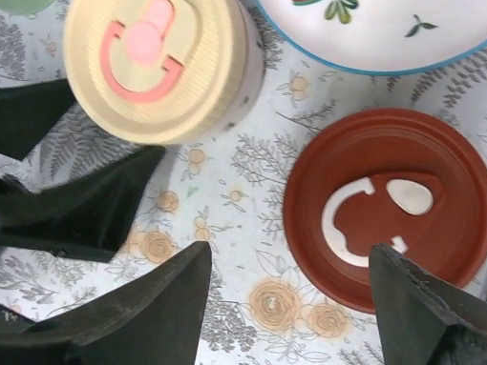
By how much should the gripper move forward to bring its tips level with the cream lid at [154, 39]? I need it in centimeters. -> 14.6 centimeters
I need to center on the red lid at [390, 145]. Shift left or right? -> right
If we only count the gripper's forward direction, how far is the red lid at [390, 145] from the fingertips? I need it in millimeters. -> 81 millimeters
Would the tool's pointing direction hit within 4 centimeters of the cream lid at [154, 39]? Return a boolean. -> false
